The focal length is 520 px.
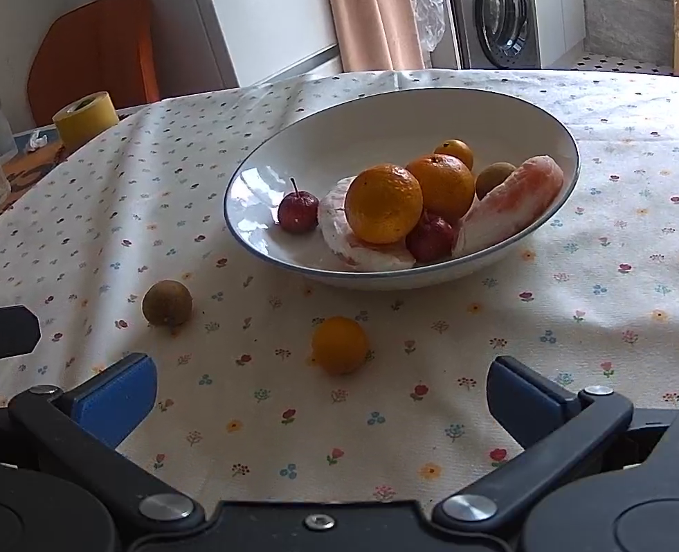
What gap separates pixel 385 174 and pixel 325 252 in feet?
0.20

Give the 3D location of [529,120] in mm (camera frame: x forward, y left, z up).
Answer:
(303, -122, 97)

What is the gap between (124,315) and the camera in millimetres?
289

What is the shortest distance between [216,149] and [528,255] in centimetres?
30.6

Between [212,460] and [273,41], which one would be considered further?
[273,41]

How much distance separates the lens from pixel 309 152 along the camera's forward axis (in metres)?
0.35

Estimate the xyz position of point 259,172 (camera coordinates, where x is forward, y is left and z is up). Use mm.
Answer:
(327, 51, 67)

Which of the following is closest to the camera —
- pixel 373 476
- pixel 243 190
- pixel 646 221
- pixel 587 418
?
pixel 587 418

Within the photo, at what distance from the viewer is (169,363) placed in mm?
254

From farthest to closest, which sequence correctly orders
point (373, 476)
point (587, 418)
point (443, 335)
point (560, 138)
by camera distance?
point (560, 138) → point (443, 335) → point (373, 476) → point (587, 418)

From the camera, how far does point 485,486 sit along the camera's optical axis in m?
0.06

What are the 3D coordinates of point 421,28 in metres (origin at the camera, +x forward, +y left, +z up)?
(1.398, -0.250, 0.731)

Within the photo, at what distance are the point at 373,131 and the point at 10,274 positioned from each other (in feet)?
1.02

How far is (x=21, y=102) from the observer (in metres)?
1.17

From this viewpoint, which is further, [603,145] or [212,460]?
[603,145]

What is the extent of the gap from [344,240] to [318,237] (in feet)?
0.13

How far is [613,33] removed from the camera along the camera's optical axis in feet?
7.28

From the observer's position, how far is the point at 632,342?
0.20 meters

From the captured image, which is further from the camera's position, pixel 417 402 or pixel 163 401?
pixel 163 401

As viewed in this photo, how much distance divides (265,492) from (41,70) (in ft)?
4.53

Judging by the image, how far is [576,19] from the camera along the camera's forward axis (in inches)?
86.02

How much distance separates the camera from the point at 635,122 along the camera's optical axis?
33.7cm

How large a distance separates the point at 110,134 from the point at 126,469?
22.24 inches
